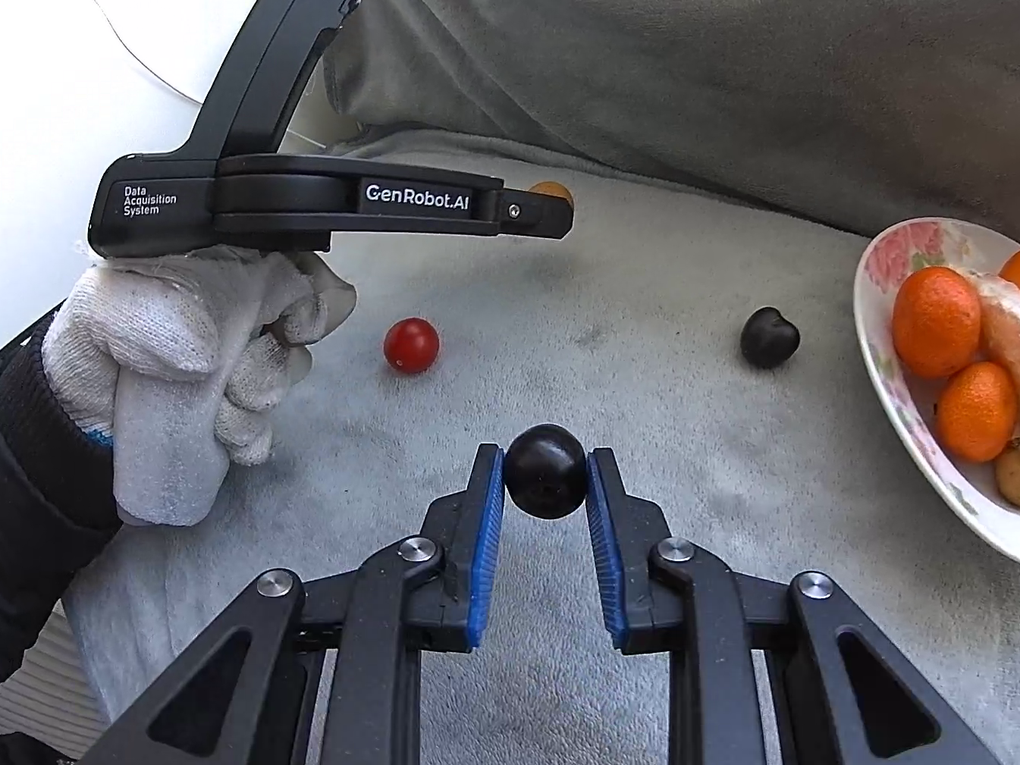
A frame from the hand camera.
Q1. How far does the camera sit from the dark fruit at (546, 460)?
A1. 108 mm.

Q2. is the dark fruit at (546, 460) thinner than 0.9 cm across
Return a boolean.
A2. False

